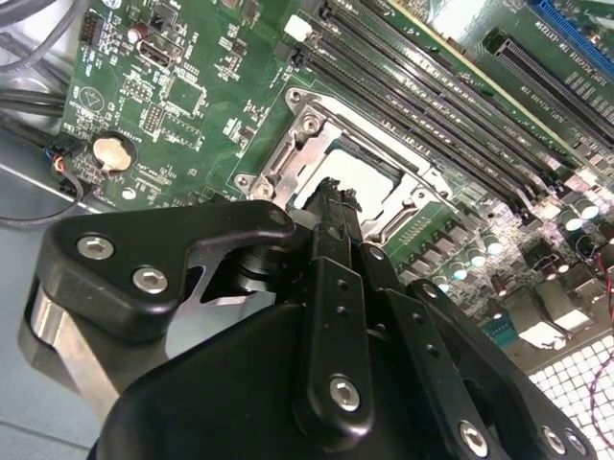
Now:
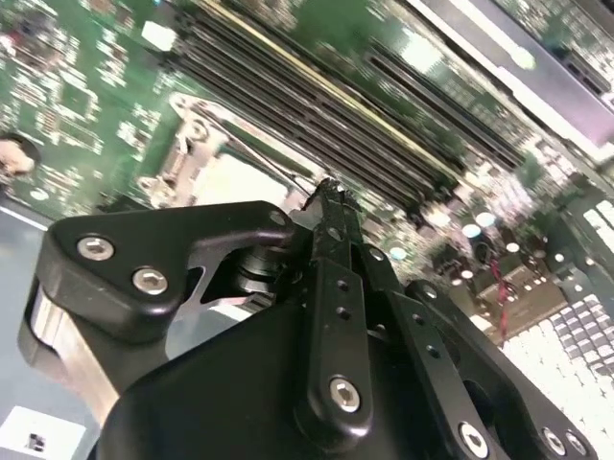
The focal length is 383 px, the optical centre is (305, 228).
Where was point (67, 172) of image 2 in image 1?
[162, 170]
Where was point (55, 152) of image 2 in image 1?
[153, 150]
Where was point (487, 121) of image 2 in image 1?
[605, 113]
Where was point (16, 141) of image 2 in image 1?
[118, 139]
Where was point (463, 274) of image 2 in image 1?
[561, 268]
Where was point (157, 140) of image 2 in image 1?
[262, 136]
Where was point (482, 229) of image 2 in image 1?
[583, 223]
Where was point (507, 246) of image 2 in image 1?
[610, 240]
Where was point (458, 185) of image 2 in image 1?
[569, 178]
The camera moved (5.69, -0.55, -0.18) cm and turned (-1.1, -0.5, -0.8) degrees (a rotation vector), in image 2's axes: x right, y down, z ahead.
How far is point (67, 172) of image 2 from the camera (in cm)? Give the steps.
Match in image 1: (162, 170)
Lens distortion: small
Corrected for the turn = (162, 170) rotated by (1.1, 0.5, 0.8) degrees = (166, 161)
Shift in x = 166 - 67 = 99 px
Pixels from centre = 166 - 305 = -139 px
Depth = (focal length * move right - pixels from centre * move ahead) / shift = (383 * 5.69 - (-139) * (-0.18)) / 99 = (2179.27 - 25.02) / 99 = 2154.25 / 99 = 21.8 cm
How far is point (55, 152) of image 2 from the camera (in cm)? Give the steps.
Match in image 1: (153, 150)
Lens distortion: small
Corrected for the turn = (153, 150) rotated by (1.1, 0.5, 0.8) degrees = (157, 140)
Shift in x = 157 - 55 = 102 px
Pixels from centre = 157 - 305 = -148 px
Depth = (focal length * move right - pixels from centre * move ahead) / shift = (383 * 5.69 - (-148) * (-0.18)) / 102 = (2179.27 - 26.64) / 102 = 2152.63 / 102 = 21.1 cm
